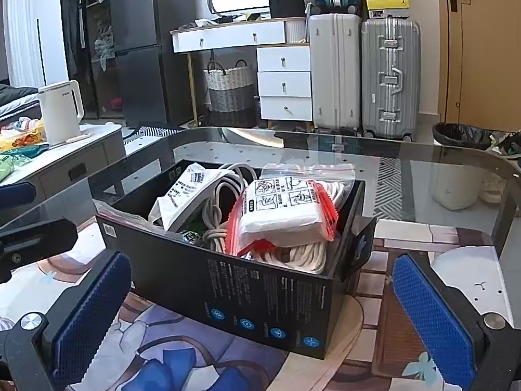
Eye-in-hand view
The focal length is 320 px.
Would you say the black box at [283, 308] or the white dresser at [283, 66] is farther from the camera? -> The white dresser.
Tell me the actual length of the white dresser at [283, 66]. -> 482 millimeters or so.
